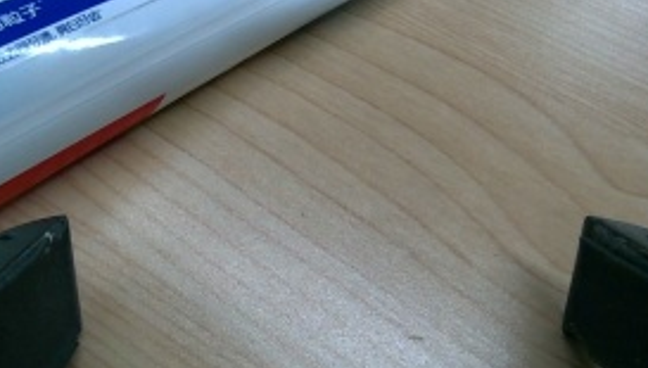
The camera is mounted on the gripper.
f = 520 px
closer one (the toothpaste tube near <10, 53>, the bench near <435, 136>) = the toothpaste tube
